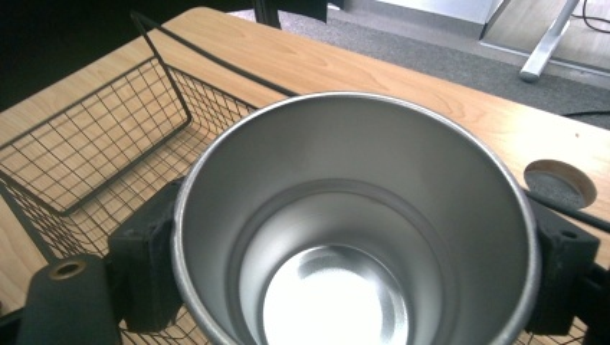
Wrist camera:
| the cup near (353, 237) depth estimate | 4.7 in |
| point (15, 176) depth estimate | 12.4 in |
| point (338, 20) depth estimate | 71.3 in |
| point (478, 311) depth estimate | 2.9 in |
| point (445, 222) depth estimate | 3.6 in |
